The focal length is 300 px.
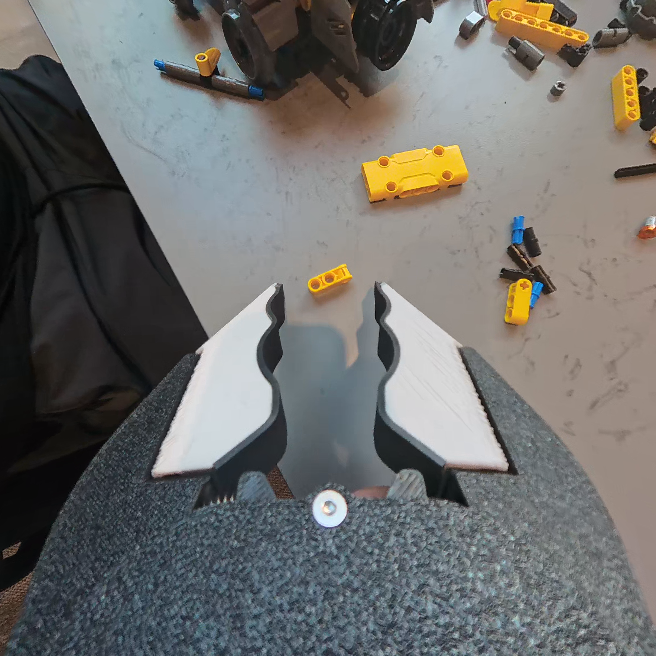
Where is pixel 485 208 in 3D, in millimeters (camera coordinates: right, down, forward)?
(91, -69, 168)

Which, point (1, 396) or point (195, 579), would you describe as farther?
point (1, 396)

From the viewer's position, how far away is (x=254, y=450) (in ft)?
0.223

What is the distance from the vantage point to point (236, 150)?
0.177 meters

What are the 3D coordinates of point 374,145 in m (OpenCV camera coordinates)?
(0.029, -0.111, 0.176)

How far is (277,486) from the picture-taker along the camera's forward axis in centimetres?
17.3

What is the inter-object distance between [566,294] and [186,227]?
0.212 metres

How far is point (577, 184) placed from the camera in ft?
0.555

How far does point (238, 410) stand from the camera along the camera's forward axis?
0.075 metres

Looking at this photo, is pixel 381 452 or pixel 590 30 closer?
pixel 381 452

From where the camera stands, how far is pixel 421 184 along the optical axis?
6.42 inches

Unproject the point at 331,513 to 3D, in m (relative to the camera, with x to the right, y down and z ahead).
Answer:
(0.001, 0.033, 0.055)

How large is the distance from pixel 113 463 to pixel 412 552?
0.198 ft

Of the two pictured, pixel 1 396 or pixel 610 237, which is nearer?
pixel 610 237

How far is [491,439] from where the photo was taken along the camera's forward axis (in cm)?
6.8

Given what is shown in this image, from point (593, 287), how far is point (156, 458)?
0.209 m

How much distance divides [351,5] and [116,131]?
15.3 cm

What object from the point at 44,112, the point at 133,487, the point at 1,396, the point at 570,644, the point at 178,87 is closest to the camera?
the point at 570,644

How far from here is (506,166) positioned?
172mm

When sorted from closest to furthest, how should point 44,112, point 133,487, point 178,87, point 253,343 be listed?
1. point 133,487
2. point 253,343
3. point 178,87
4. point 44,112

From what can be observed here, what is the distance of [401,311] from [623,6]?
0.278m

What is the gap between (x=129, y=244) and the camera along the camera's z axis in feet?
0.934

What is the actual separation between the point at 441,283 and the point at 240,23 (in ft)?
0.566
